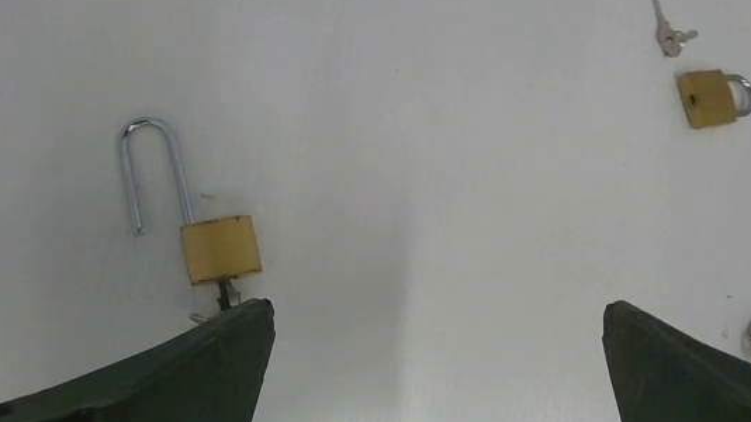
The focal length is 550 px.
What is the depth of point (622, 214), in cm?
32.4
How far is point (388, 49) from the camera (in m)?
0.291
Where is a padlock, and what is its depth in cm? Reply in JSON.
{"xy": [706, 96], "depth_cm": 34.7}
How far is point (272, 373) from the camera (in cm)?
24.6
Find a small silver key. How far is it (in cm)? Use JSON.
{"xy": [672, 40], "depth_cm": 35.8}
